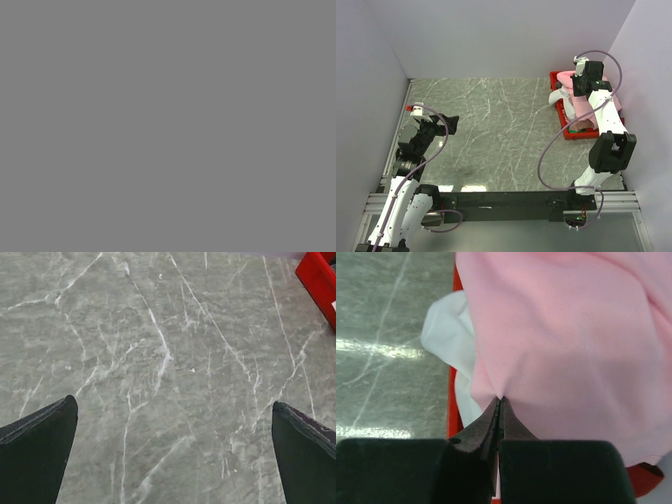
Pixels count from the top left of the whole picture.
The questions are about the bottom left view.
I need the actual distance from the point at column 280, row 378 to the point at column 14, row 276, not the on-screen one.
44.1 centimeters.
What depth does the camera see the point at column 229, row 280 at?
65.9 centimeters.
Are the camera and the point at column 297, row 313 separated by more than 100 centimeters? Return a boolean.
False
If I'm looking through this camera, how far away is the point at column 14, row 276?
50.4 centimeters.
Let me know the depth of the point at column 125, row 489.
38.9 centimeters.
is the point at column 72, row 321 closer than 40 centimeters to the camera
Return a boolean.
False
